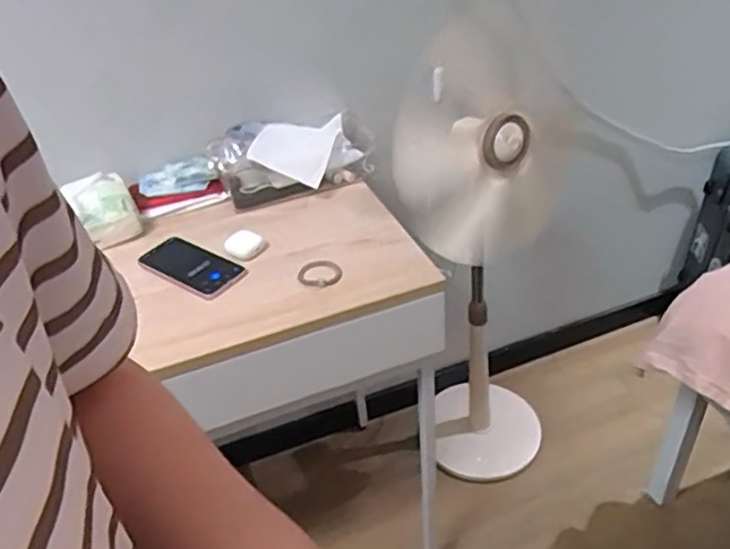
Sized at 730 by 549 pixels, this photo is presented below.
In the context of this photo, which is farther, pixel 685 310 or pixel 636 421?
pixel 636 421

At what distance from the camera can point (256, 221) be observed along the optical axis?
952 mm

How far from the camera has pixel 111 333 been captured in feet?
1.039

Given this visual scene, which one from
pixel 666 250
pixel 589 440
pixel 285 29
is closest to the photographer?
pixel 285 29

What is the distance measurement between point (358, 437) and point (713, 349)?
2.717ft

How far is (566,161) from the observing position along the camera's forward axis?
1.482 metres

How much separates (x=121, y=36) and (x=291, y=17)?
1.310 ft

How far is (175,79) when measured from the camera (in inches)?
52.26

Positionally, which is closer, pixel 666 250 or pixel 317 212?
pixel 317 212

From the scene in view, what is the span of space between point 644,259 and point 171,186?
119.4 cm

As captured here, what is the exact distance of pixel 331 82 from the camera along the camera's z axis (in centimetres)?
116.8

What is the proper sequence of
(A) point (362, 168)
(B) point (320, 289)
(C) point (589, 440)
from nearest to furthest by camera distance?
(B) point (320, 289) → (A) point (362, 168) → (C) point (589, 440)

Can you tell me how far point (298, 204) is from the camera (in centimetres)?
100.8

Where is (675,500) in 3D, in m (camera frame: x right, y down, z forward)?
(0.622, 0.454, 1.300)

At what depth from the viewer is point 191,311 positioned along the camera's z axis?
0.807 m

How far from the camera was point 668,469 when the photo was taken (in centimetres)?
134.4

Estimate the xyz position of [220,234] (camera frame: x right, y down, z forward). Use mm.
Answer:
(-212, -58, 942)

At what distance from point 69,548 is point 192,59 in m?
1.242

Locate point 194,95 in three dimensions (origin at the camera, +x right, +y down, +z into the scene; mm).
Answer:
(-352, -368, 1325)

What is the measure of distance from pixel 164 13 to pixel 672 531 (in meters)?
1.430

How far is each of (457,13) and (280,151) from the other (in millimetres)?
351

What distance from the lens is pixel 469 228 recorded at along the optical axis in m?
1.060

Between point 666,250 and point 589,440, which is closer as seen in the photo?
point 589,440
